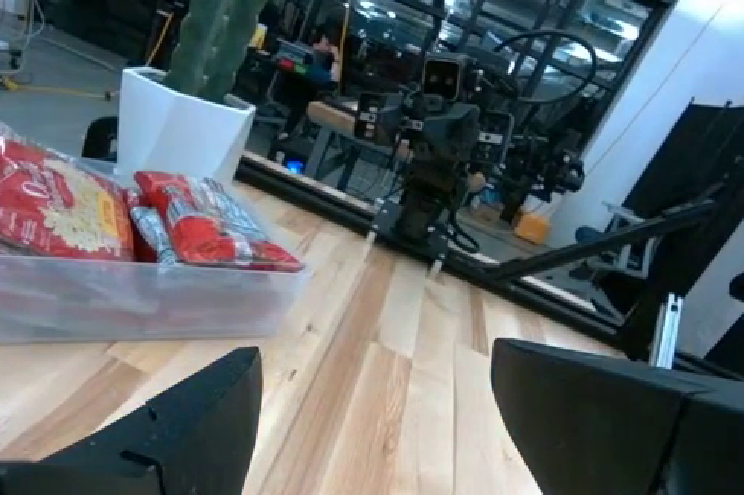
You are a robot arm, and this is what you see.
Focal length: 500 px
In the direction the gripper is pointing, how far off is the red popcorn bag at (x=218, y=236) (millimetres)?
262 mm

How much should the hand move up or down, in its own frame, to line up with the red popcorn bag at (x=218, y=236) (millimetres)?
42 mm down

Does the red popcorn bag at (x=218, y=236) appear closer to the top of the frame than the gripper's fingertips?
yes

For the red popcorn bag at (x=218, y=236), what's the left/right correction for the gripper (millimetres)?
94 mm to the left

